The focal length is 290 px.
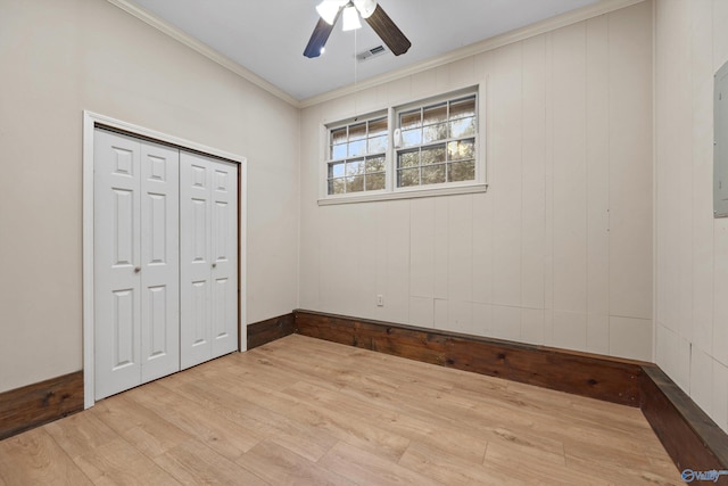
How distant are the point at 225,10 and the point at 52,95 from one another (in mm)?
1364

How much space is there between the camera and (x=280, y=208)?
11.8 ft

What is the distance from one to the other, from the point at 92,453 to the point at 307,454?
3.91ft

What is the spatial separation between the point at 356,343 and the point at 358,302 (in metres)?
0.46

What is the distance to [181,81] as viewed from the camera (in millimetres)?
2627

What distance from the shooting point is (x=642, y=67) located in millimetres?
2123

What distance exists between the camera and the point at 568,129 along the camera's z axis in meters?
2.36

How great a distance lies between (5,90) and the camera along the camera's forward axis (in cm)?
174

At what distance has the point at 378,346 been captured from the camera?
314cm

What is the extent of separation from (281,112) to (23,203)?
2.55 m

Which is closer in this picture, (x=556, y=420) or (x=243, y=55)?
(x=556, y=420)

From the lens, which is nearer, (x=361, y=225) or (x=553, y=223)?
(x=553, y=223)

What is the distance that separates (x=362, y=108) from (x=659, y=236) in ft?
9.60

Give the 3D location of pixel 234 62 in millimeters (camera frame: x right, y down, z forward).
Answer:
(-1344, -1882, 3012)

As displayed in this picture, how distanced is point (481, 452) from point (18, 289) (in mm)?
2905

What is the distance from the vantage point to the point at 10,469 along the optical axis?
4.87 ft

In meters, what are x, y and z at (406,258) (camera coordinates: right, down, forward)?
(0.45, 0.17, 3.09)

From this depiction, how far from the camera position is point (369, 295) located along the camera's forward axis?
3332 mm

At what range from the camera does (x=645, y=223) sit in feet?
6.91

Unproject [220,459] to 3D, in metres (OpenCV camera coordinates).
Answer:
(-0.77, 1.16, 1.55)

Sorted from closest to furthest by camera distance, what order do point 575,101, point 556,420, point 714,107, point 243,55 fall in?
point 714,107
point 556,420
point 575,101
point 243,55

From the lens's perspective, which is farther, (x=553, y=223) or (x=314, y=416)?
(x=553, y=223)

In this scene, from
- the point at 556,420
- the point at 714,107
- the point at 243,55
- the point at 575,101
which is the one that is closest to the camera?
the point at 714,107
